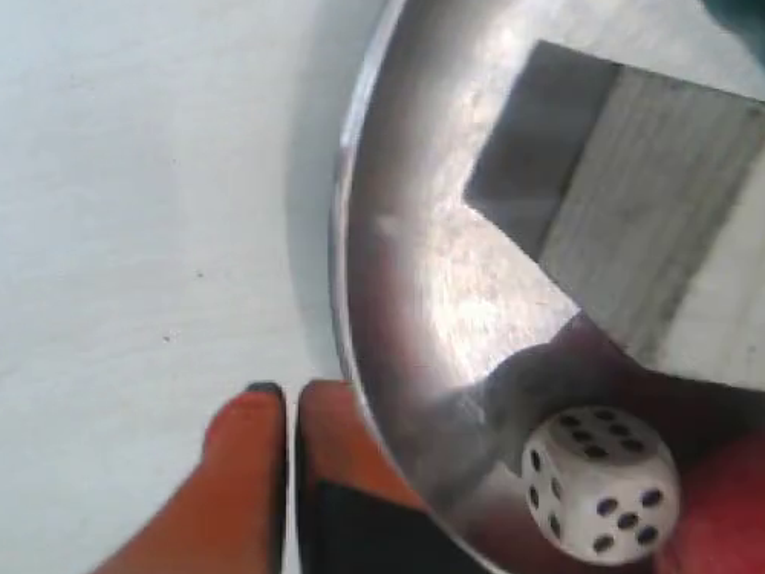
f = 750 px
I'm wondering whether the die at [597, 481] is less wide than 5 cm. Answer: Yes
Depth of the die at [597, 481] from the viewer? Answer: 17.4 cm
